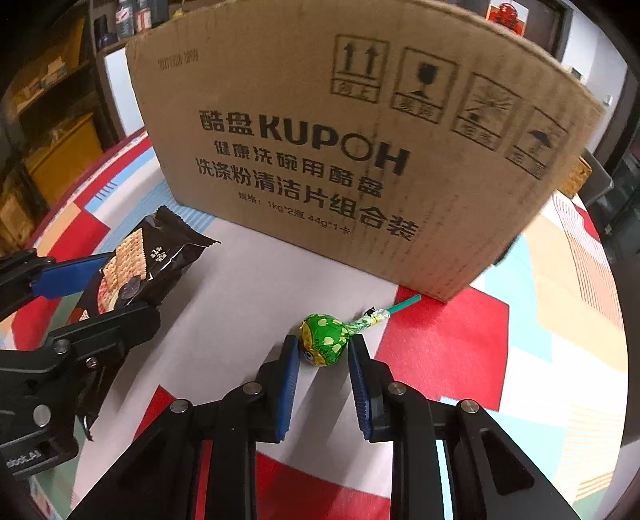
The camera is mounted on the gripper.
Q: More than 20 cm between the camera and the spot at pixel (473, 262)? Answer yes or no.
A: No
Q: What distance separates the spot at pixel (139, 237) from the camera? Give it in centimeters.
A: Depth: 9.7 cm.
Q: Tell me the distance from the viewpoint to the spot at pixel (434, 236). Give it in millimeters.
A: Close to 106 mm.
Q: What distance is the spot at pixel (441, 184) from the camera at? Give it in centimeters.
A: The depth is 8.2 cm.
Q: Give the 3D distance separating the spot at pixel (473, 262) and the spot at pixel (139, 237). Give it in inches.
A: Roughly 6.6 in in a straight line.
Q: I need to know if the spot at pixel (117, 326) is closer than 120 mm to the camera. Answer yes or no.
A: Yes
